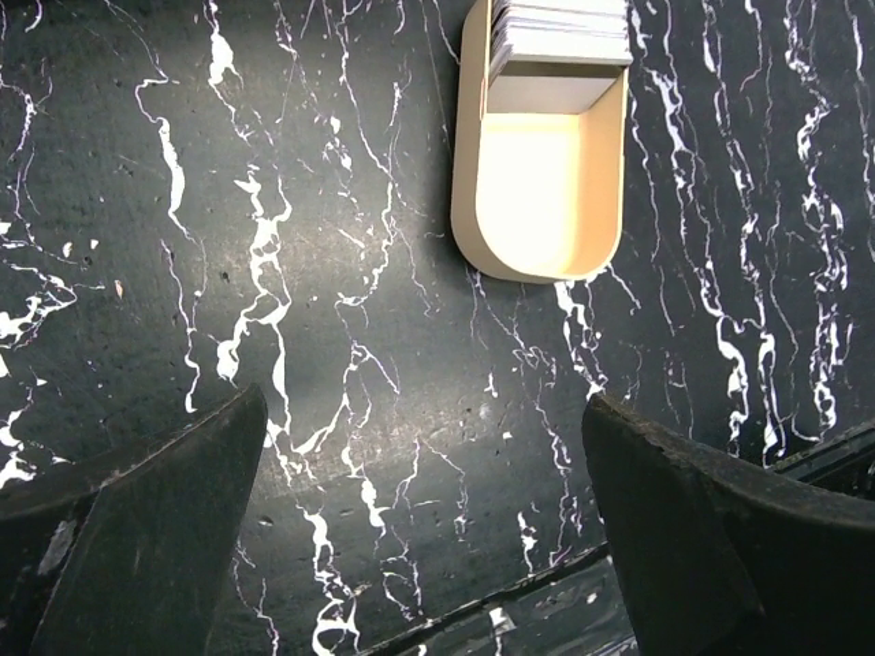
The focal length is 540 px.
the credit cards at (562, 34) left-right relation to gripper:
right
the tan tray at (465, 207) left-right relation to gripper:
right
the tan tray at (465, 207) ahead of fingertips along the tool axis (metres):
0.170
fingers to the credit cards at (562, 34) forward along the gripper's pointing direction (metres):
0.239
